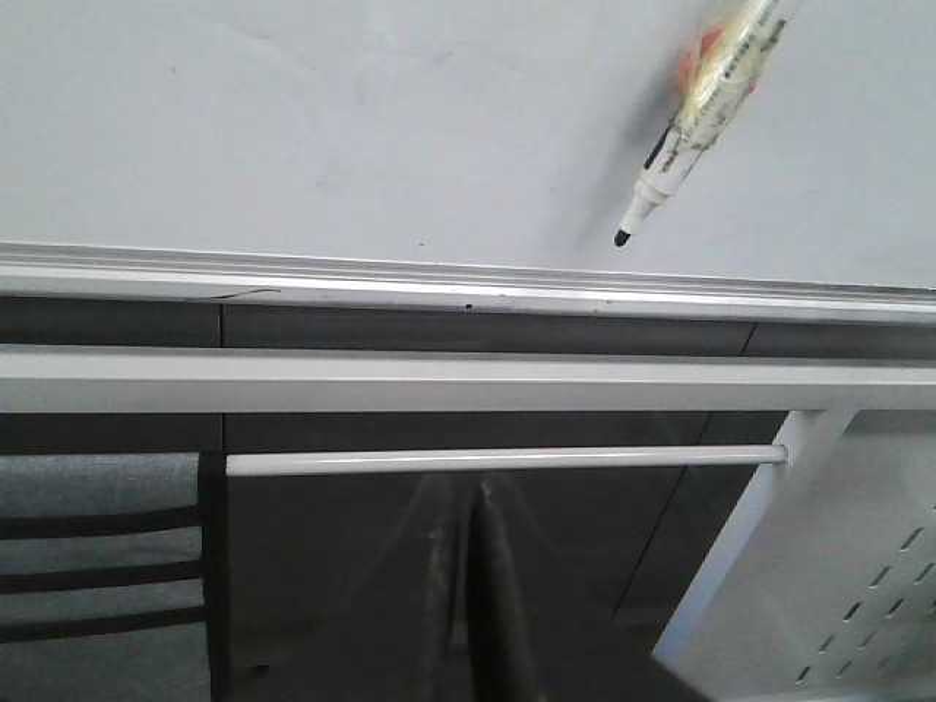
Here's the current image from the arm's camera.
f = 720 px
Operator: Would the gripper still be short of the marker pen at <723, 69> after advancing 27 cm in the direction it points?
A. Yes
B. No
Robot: B
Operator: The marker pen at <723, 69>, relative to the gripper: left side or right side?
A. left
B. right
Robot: B
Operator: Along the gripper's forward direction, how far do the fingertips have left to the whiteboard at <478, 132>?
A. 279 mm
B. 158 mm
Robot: B
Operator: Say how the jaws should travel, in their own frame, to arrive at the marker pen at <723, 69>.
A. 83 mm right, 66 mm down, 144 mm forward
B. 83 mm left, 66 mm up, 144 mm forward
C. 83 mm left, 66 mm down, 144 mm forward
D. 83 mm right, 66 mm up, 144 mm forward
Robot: D
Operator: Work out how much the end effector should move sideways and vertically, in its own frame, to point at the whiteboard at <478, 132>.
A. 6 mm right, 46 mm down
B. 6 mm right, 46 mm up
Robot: B
